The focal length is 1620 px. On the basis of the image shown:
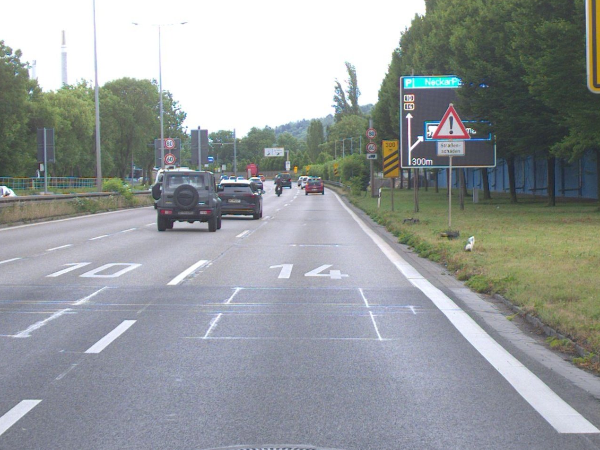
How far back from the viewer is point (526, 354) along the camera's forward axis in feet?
45.6

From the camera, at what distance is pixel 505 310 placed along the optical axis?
18582 mm

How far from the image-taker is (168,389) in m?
11.5

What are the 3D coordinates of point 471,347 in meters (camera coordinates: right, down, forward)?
(1.54, 1.09, 14.53)

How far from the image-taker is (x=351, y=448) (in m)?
8.89

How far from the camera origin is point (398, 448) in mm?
8914

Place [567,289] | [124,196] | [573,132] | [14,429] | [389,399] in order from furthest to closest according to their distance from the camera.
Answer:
[124,196]
[573,132]
[567,289]
[389,399]
[14,429]

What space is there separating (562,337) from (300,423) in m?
6.37

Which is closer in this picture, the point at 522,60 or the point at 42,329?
the point at 42,329

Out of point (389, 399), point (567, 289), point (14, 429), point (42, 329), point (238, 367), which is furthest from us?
point (567, 289)

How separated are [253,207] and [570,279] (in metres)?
37.0

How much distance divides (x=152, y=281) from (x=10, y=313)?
5702 mm

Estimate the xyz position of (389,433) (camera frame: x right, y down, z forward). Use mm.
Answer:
(534, 1231, 9626)

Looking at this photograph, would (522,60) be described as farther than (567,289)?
Yes

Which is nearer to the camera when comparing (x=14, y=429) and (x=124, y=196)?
(x=14, y=429)

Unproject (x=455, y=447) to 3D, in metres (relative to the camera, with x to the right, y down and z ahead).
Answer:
(0.87, 1.23, 9.03)

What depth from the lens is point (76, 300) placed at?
19.1 metres

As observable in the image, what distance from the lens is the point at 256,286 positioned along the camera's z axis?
2205 cm

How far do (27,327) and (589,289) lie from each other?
697 cm

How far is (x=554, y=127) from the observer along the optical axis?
5439 cm

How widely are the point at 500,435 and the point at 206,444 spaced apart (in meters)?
1.73

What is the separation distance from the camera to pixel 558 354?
14134mm

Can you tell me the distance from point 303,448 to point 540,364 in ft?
14.7
